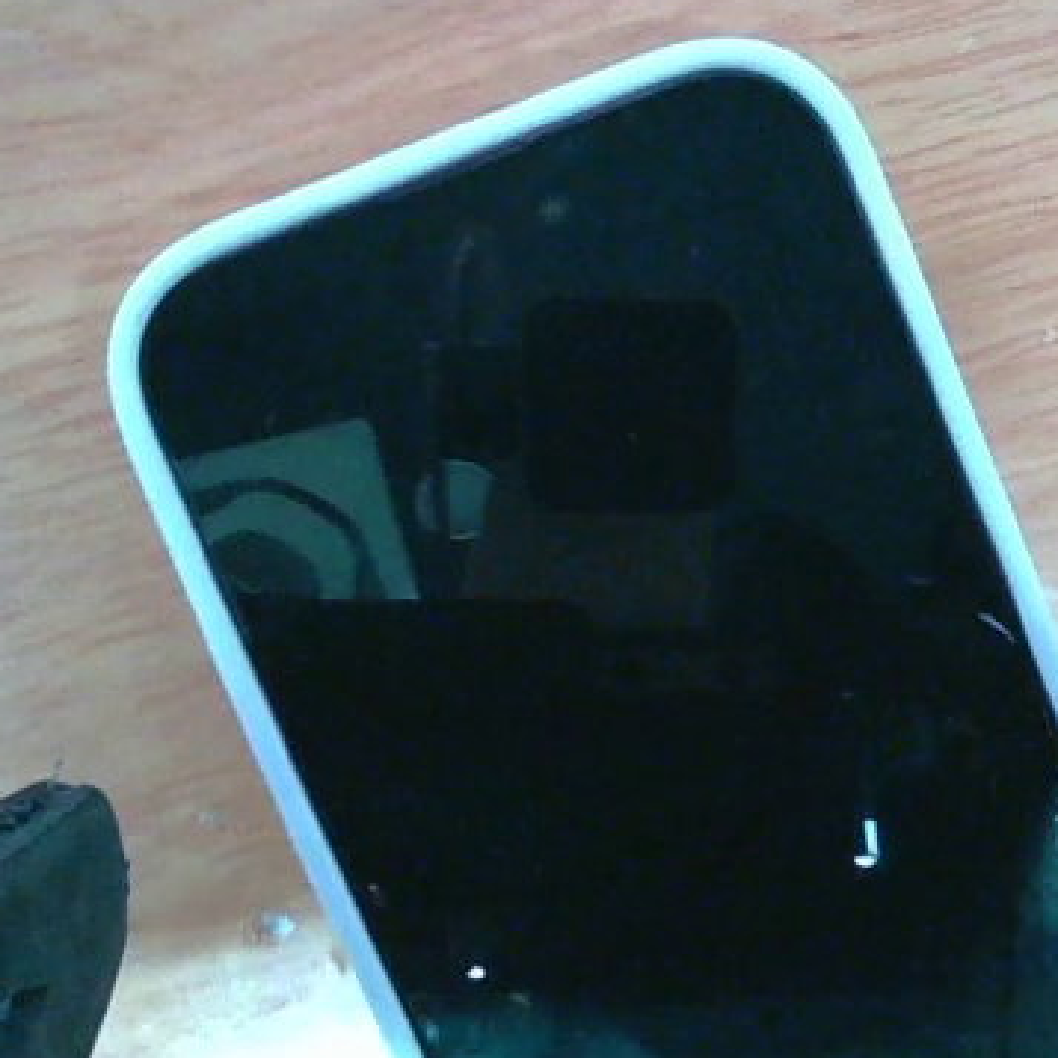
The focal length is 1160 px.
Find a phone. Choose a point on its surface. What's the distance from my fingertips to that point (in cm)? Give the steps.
Where the fingertips would meet: at (662, 858), depth ≈ 9.5 cm
Phone: at (567, 472), depth ≈ 11.0 cm
Ahead = object depth - fingertip depth = 11.0 - 9.5 = 1.5 cm
Right of the fingertips ≈ -0.9 cm
Down from the fingertips ≈ -3.1 cm
Total distance = √(ahead² + right² + down²) = √(1.5² + (-0.9)² + (-3.1)²) = 3.6 cm
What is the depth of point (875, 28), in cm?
12.1
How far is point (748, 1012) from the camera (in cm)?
11.3
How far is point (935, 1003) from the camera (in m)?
0.114
